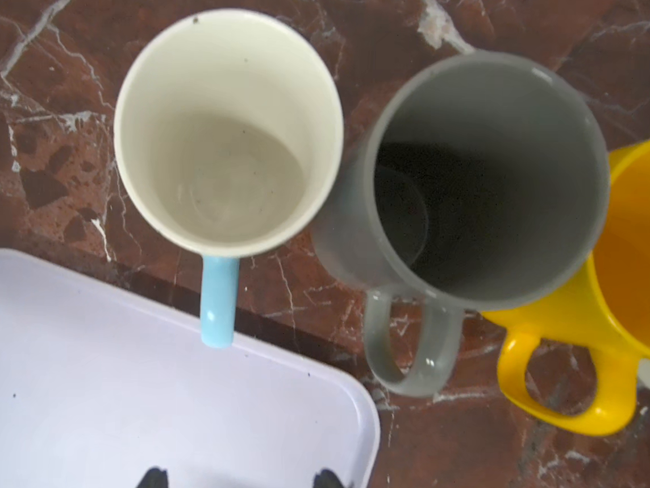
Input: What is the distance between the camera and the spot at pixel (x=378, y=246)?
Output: Approximately 13.7cm.
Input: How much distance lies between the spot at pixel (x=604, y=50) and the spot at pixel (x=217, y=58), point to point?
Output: Approximately 25.8cm.
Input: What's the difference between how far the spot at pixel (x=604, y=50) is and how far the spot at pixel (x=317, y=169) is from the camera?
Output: Approximately 13.8cm.
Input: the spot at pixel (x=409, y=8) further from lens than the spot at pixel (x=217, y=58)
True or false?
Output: True.
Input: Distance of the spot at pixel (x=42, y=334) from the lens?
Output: Approximately 20.1cm.
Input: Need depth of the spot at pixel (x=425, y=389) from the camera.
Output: Approximately 15.7cm.
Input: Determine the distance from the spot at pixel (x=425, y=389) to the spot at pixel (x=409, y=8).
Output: Approximately 22.2cm.
